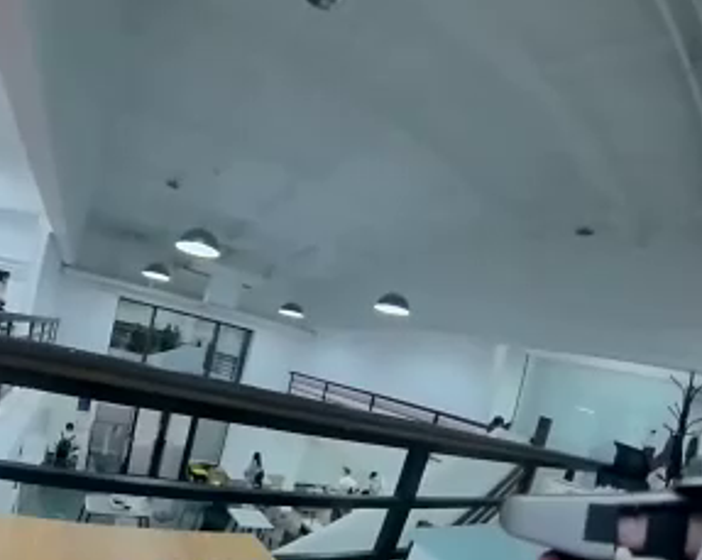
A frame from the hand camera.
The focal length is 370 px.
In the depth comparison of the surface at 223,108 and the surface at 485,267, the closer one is the surface at 223,108.
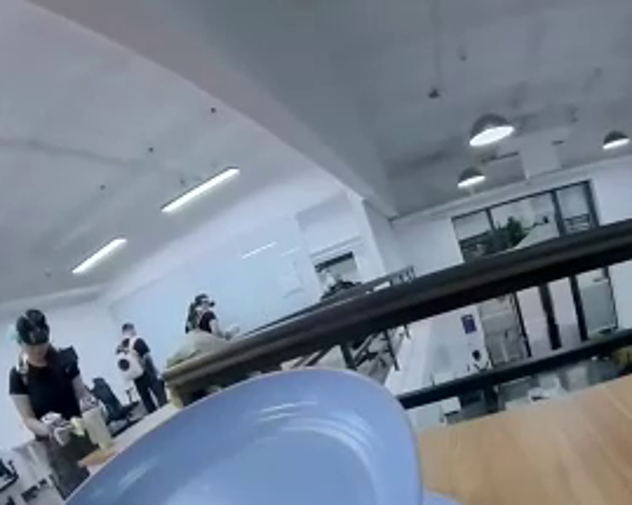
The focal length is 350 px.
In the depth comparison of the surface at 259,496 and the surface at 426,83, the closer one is the surface at 259,496.
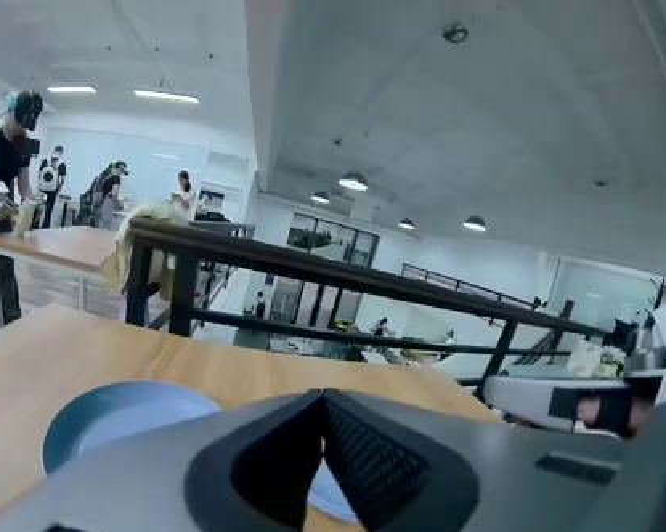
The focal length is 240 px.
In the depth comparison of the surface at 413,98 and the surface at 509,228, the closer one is the surface at 413,98.
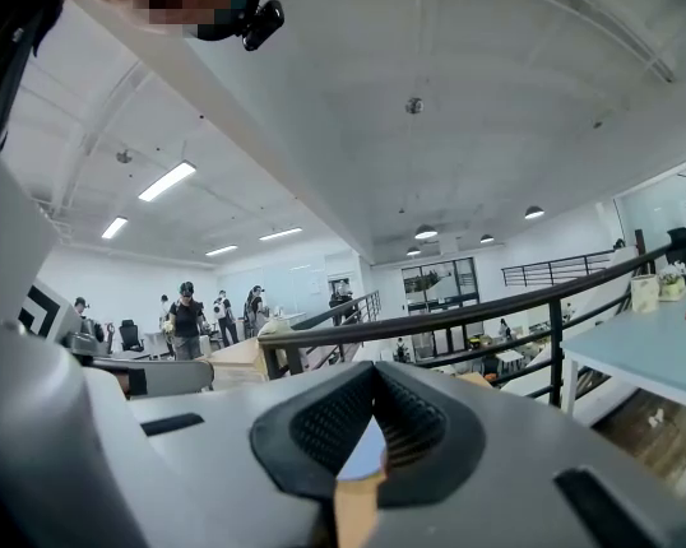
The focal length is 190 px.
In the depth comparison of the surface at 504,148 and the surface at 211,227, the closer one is the surface at 504,148.
